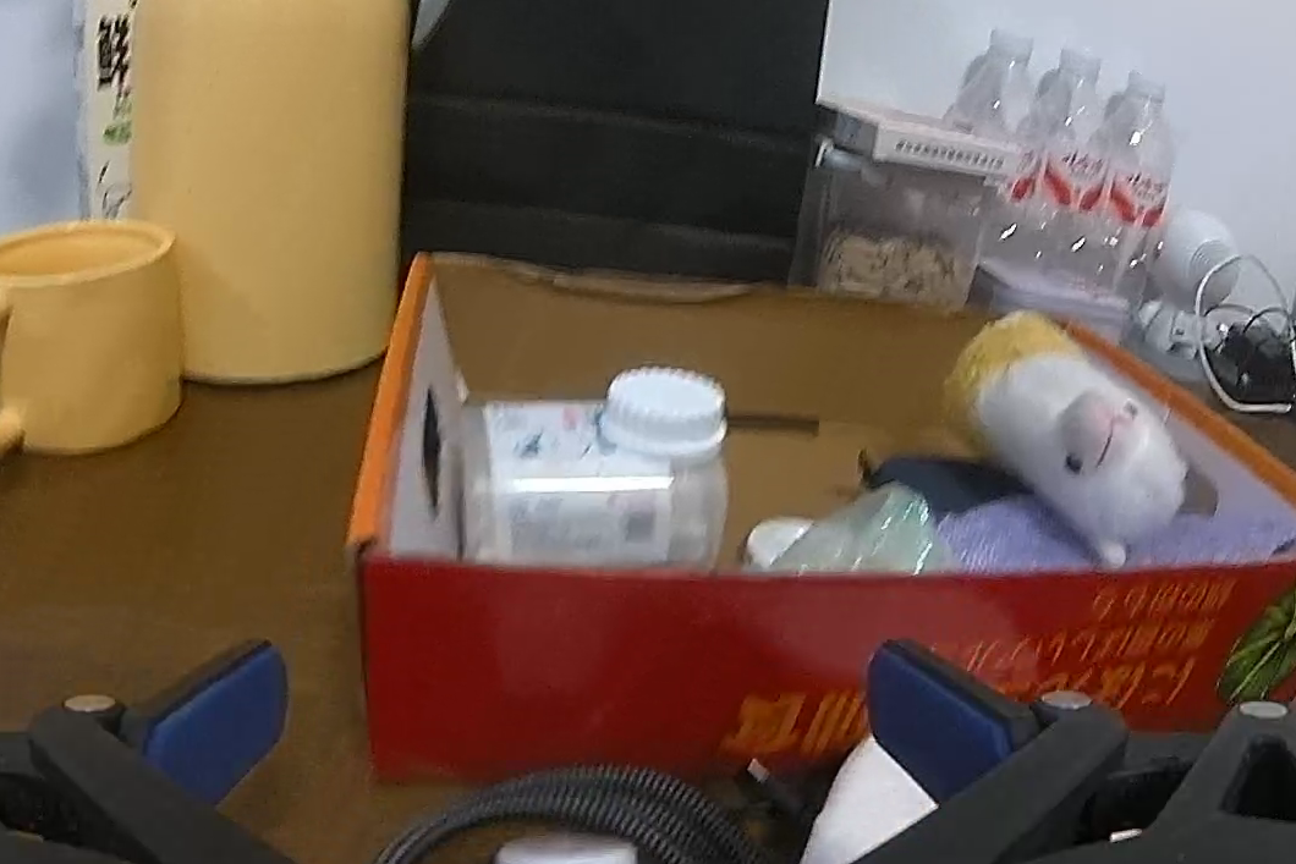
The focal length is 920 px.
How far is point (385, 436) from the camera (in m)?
0.221
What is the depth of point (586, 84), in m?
0.497
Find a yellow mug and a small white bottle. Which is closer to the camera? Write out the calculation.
Yellow mug: pixel (71, 331), depth: about 31.2 cm
Small white bottle: pixel (621, 480), depth: about 27.6 cm
Comparison: 27.6 < 31.2
Answer: small white bottle
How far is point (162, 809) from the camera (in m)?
0.071
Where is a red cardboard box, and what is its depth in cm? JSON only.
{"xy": [493, 667], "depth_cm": 19.1}
